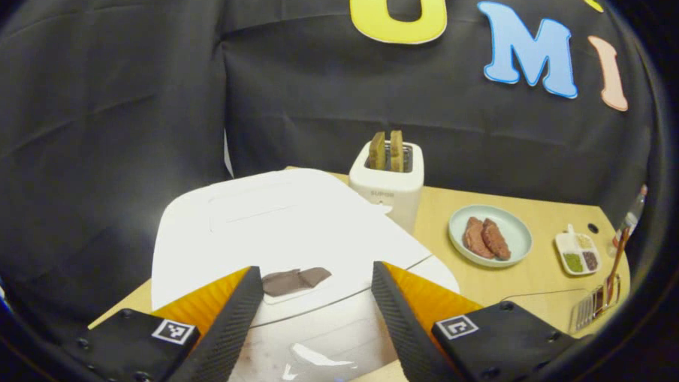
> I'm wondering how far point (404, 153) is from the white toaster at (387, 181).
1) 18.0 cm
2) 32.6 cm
1
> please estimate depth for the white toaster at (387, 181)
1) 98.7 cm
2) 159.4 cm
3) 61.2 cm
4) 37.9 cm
4
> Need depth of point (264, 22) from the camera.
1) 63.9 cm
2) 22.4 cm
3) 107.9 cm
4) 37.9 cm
1
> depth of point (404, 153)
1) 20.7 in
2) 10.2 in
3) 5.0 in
1
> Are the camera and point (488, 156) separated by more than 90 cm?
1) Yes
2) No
2
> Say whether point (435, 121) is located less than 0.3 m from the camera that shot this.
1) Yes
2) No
2
